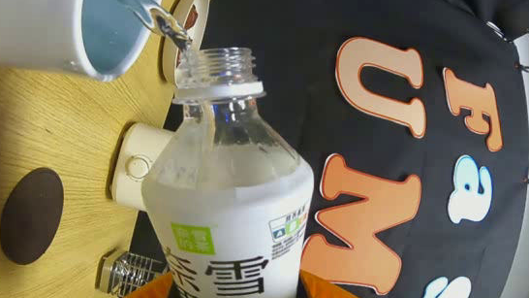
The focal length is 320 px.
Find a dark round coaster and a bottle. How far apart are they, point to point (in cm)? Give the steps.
Dark round coaster: at (33, 204), depth ≈ 22.1 cm
Bottle: at (231, 180), depth ≈ 8.6 cm
Difference across the image ≈ 17.8 cm
Depth difference = 22.1 − 8.6 = 13.5 cm
Total distance = √(difference across the image² + depth difference²) = √(17.8² + 13.5²) = 22.3 cm
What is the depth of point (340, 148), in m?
0.707
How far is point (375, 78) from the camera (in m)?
0.777
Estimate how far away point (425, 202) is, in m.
0.718
